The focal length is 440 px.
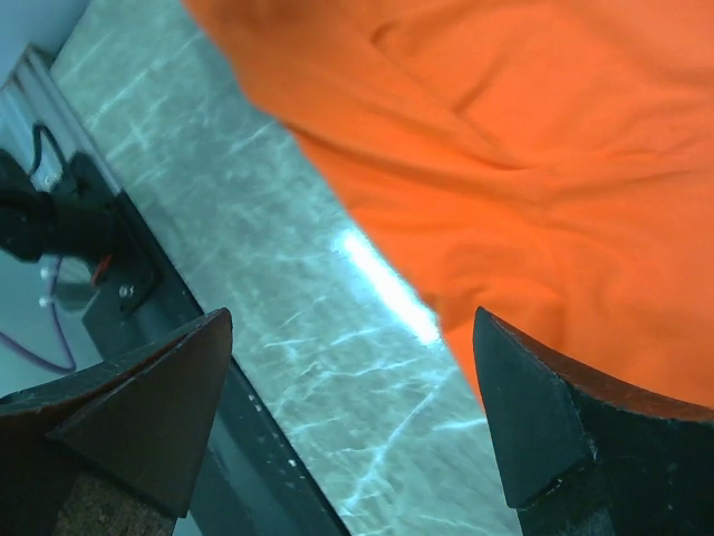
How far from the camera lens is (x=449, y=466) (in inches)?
11.68

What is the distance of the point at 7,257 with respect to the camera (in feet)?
1.76

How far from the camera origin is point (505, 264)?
0.952 ft

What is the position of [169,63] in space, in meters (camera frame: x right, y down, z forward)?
(-0.203, -0.208, 0.446)

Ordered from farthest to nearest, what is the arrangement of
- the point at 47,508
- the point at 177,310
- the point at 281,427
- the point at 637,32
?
the point at 177,310
the point at 281,427
the point at 637,32
the point at 47,508

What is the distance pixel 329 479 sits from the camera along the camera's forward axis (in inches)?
13.13

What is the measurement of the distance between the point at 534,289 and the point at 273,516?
269 millimetres

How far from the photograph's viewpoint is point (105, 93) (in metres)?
0.49

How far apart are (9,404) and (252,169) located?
1.116ft

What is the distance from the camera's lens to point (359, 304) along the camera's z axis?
1.096 feet

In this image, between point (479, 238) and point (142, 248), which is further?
point (142, 248)

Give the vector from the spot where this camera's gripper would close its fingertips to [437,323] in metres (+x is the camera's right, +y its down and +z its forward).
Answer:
(0.055, 0.021, 0.157)

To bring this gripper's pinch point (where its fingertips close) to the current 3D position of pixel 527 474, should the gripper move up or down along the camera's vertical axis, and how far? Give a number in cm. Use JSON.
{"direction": "down", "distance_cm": 2.8}

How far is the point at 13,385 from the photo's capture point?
495 mm

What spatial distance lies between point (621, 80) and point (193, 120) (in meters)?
0.36

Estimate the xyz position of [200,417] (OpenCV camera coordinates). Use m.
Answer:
(-0.046, 0.042, 0.120)

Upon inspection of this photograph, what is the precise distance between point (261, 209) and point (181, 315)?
0.422ft

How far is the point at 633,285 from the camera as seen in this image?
0.26 m

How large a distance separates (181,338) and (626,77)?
29.5 centimetres

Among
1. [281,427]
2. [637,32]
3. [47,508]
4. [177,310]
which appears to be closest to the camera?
[47,508]

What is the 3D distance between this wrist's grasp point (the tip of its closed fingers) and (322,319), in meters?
0.20

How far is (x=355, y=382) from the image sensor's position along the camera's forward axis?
0.33 metres

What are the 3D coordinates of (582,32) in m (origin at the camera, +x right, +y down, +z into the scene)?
(0.141, -0.151, 0.281)

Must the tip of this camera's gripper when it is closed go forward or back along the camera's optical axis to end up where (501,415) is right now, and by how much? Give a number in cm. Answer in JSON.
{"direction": "back", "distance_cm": 3.3}

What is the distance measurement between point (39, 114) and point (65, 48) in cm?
8.6

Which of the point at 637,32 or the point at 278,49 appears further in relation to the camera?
the point at 278,49

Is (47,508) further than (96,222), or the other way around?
(96,222)
